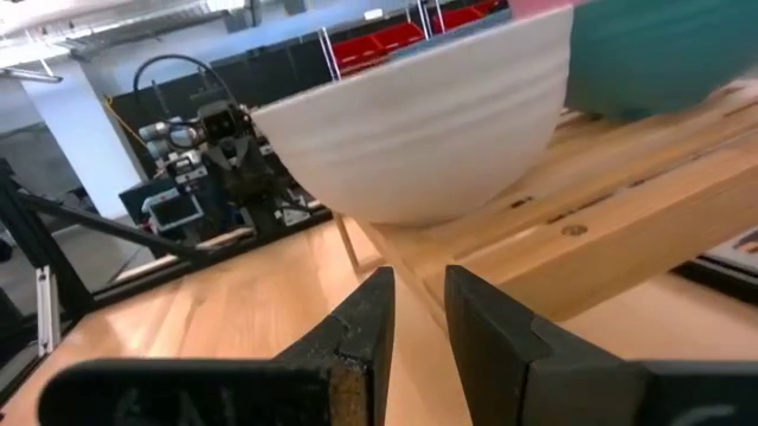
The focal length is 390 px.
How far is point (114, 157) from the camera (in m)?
4.70
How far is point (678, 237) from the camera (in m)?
0.13
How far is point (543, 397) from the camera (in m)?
0.05
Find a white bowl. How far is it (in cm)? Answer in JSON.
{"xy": [413, 118], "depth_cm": 12.3}
